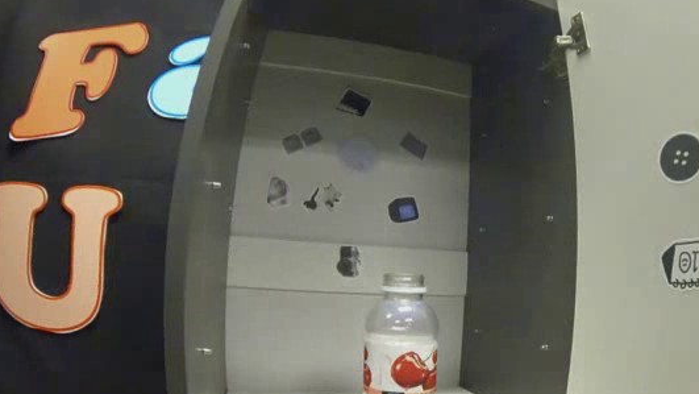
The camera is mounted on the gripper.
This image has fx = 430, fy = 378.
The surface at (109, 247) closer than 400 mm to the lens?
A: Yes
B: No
B
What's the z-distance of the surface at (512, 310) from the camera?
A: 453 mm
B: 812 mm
A
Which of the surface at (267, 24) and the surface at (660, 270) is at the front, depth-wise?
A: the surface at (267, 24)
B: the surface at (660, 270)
B
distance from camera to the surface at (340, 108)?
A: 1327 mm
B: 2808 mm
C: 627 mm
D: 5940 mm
C
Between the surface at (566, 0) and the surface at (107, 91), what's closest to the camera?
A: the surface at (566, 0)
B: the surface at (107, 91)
A
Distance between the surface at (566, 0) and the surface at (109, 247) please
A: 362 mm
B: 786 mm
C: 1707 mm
B
